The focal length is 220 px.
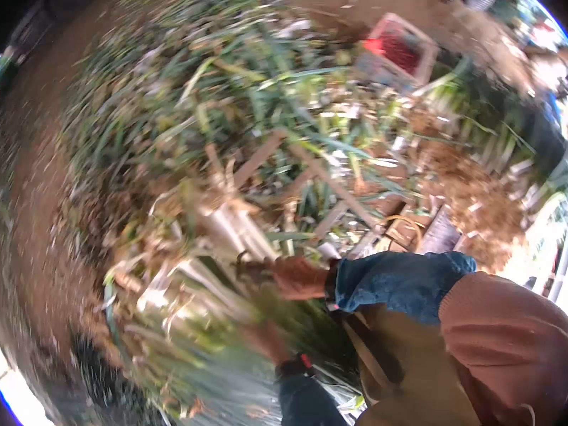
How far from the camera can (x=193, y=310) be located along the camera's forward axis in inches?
21.58

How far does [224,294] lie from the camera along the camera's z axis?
0.551m

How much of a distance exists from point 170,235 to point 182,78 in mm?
789

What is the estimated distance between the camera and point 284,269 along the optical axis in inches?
18.55

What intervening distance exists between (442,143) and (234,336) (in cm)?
131.6

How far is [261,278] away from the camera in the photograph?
1.547 feet

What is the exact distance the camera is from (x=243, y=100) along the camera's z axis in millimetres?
899

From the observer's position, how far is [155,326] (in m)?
0.524

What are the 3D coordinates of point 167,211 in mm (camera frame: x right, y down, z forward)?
(-330, -5, 559)

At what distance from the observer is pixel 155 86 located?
808 millimetres

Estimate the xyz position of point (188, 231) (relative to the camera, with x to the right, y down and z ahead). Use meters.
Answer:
(-0.270, 0.052, 0.575)

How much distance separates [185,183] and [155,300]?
0.363m

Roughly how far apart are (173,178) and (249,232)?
1.338 ft

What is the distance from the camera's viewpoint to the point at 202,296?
1.816 feet

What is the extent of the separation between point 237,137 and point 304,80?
429 millimetres

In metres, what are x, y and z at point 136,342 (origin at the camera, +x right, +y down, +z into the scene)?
(-0.503, 0.431, 0.513)

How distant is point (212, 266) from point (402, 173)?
1.059m

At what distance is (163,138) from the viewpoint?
82.8 centimetres
